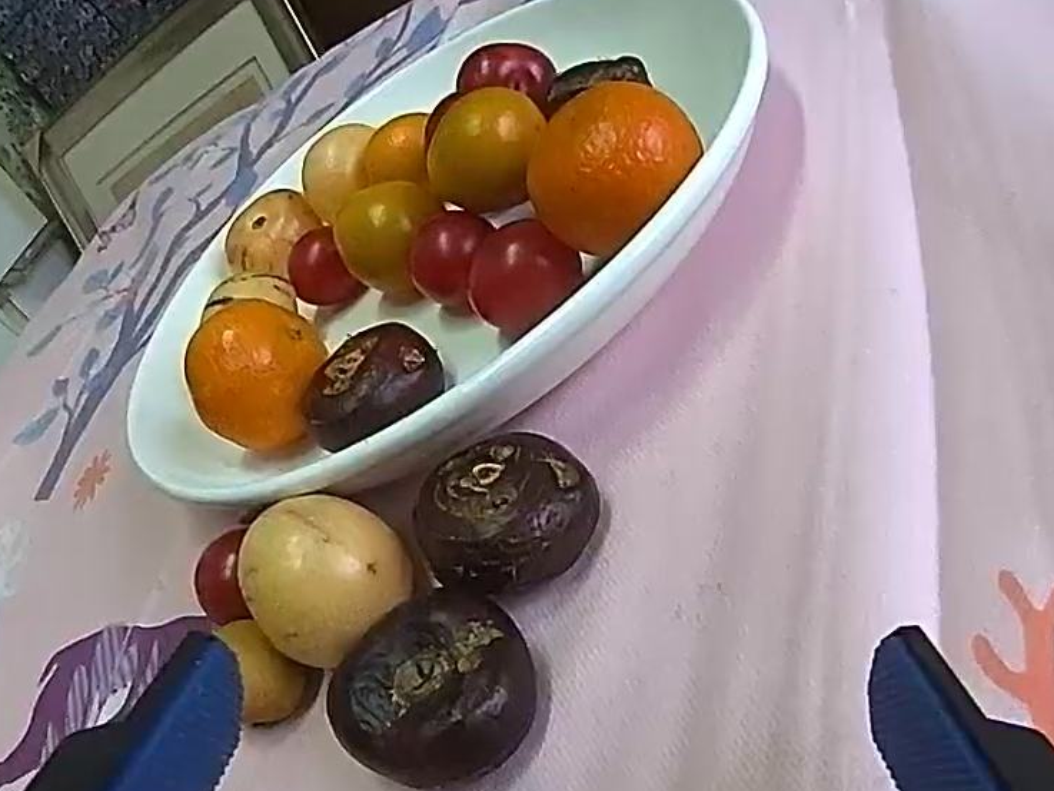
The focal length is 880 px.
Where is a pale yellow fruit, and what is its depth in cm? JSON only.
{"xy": [319, 565], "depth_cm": 18.6}
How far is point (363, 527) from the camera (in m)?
0.194
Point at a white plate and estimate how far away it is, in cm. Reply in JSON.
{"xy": [700, 43], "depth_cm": 27.9}
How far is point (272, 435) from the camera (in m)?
0.254
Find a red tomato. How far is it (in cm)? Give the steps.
Pixel: (446, 243)
Endpoints: (433, 298), (460, 209)
Span in the image = √((460 - 433)² + (298 - 209)²) = 93 px
True span ≈ 2.8 cm
Depth = focal length × true span / span in the image = 880 × 2.8 / 93 = 26.5 cm
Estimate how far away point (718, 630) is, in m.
0.161
